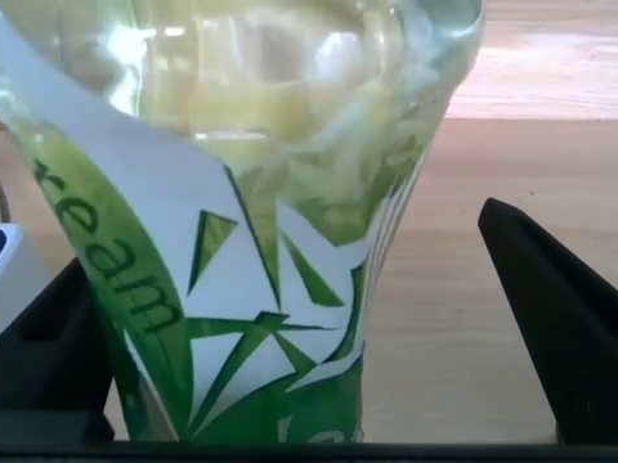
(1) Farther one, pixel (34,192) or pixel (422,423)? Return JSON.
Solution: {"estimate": "pixel (34,192)"}
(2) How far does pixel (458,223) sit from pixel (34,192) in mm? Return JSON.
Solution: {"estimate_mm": 310}
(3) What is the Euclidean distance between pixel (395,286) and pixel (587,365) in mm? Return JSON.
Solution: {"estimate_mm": 160}
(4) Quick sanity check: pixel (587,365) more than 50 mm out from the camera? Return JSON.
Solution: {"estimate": true}
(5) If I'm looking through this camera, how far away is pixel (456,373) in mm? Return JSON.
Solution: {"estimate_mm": 197}
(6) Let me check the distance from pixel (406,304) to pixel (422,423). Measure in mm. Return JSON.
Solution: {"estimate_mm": 69}
